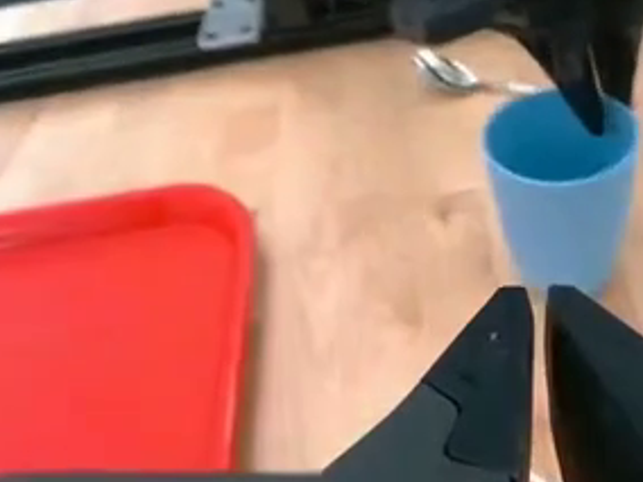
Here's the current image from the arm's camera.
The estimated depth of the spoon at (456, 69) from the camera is 55 cm.
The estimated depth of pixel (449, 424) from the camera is 6 cm.
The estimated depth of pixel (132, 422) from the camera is 42 cm.
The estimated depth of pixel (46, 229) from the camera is 53 cm.
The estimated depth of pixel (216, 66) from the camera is 64 cm.
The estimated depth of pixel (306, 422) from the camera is 39 cm.
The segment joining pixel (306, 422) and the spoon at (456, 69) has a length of 29 cm.
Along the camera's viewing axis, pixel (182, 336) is 45 cm out.
